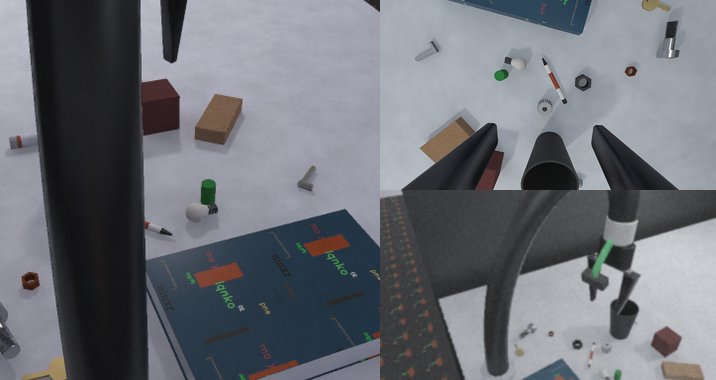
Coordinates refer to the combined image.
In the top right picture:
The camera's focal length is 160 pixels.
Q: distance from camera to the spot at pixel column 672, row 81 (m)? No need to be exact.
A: About 0.28m.
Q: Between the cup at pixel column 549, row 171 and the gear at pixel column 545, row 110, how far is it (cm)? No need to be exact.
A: Close to 11cm.
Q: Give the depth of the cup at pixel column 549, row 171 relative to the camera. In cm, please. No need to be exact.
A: I'd estimate 28cm.
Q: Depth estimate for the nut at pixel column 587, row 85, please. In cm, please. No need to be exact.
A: Maybe 28cm.
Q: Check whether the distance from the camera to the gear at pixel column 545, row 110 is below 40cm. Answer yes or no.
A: Yes.
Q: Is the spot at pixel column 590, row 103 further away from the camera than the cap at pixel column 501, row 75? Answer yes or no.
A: Yes.
